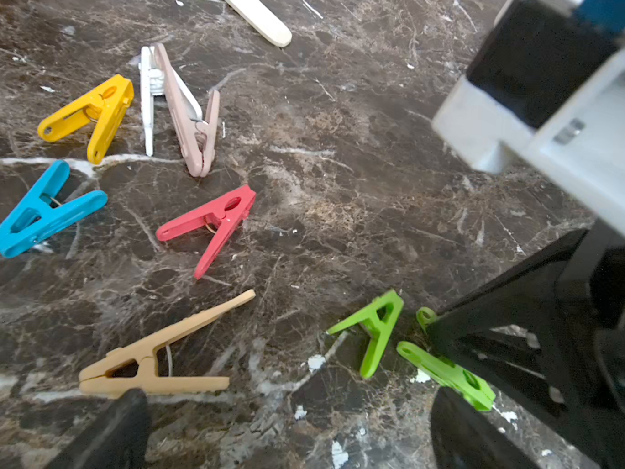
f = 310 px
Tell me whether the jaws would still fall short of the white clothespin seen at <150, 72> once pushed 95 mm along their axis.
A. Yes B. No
A. Yes

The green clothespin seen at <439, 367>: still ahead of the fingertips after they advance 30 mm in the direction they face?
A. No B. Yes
B. Yes

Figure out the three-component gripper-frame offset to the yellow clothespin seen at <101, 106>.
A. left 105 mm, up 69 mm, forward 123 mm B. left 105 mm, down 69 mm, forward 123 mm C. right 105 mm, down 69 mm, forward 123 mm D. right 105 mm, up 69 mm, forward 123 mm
A. left 105 mm, up 69 mm, forward 123 mm

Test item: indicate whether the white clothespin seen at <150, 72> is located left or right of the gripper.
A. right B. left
B. left

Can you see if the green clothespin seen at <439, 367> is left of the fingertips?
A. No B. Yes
A. No

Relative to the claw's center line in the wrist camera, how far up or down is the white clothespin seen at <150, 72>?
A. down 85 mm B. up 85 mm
B. up 85 mm

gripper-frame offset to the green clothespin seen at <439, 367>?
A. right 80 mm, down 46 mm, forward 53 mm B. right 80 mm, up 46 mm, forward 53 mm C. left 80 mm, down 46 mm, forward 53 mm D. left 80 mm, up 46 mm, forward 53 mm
A. right 80 mm, down 46 mm, forward 53 mm

